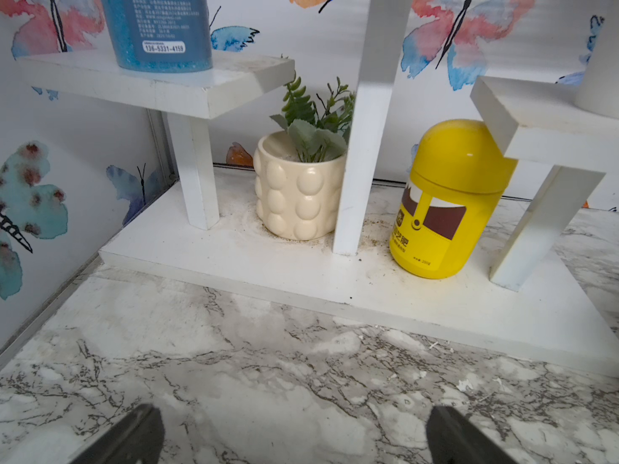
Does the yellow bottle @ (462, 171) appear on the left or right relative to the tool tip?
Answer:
right
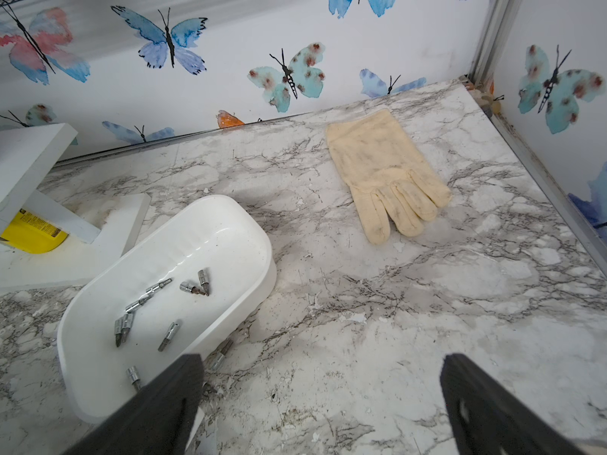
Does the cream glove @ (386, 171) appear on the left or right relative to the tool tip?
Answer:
right
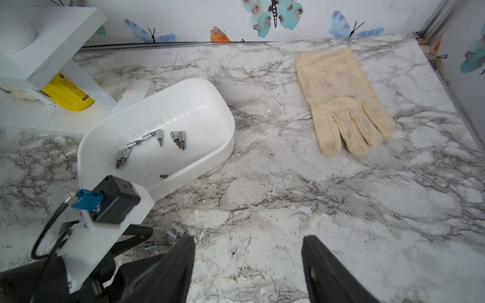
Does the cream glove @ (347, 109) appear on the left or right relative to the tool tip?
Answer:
right
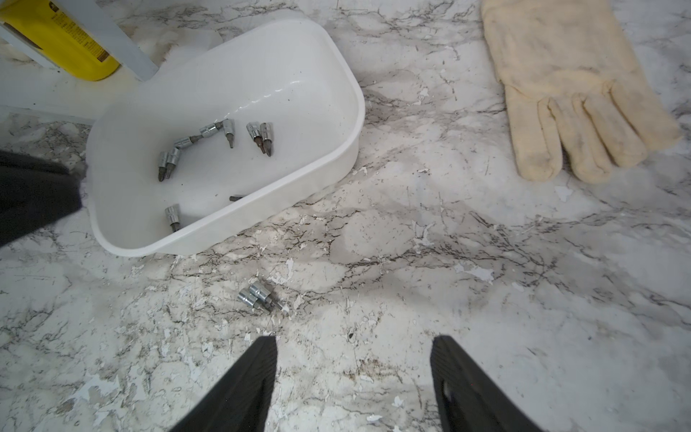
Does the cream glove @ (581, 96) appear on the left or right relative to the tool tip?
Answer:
right
